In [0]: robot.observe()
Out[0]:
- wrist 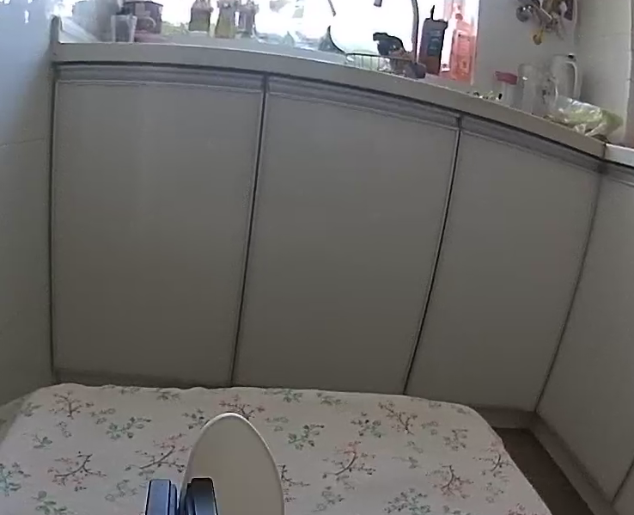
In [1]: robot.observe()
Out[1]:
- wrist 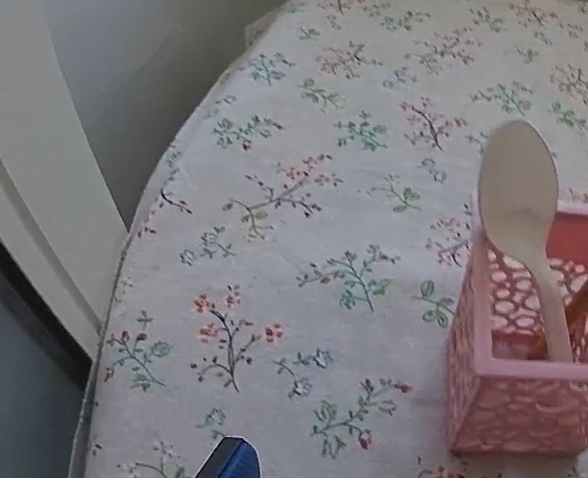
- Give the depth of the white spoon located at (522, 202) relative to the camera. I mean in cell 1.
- 179 millimeters, roughly.
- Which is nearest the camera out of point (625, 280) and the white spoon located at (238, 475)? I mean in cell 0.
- The white spoon located at (238, 475), it seems.
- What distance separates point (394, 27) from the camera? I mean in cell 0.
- About 1394 millimeters.
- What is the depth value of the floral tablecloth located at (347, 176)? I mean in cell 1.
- About 360 millimeters from the camera.
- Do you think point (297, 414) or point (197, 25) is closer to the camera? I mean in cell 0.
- Point (297, 414) is nearer.
